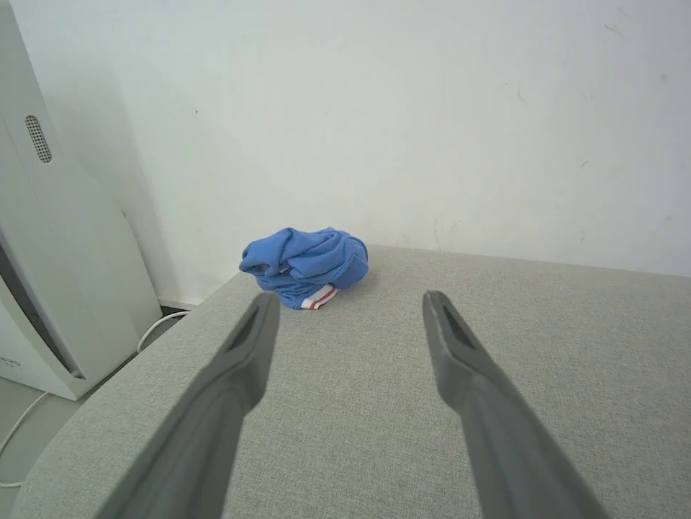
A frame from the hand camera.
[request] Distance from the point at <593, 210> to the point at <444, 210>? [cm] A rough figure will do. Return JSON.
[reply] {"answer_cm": 26}
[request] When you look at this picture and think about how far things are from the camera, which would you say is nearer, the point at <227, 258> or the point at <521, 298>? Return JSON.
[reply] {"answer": "point at <521, 298>"}
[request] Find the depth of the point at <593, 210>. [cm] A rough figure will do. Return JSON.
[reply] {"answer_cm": 60}
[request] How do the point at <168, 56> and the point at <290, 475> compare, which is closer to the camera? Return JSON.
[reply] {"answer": "point at <290, 475>"}
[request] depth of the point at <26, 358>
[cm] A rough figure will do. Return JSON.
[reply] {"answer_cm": 77}
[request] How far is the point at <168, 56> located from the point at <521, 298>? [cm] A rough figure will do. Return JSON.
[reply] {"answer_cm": 80}
